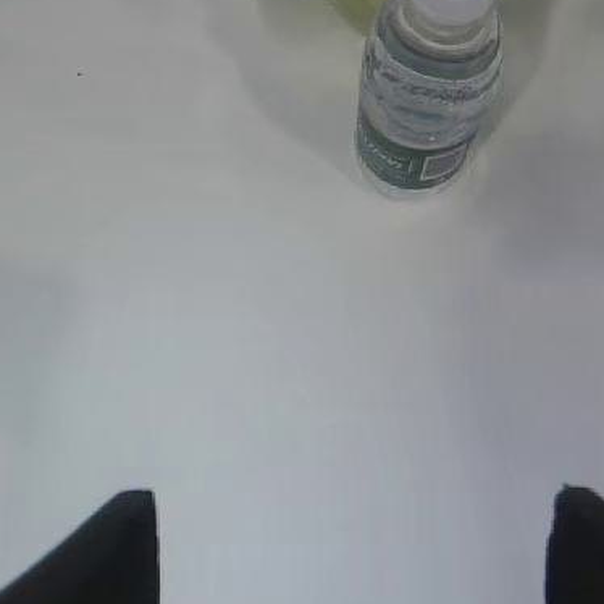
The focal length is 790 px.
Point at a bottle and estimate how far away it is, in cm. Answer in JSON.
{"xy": [430, 68], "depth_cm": 30.9}
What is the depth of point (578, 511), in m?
0.108
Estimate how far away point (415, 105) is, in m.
0.329
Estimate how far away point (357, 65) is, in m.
0.453
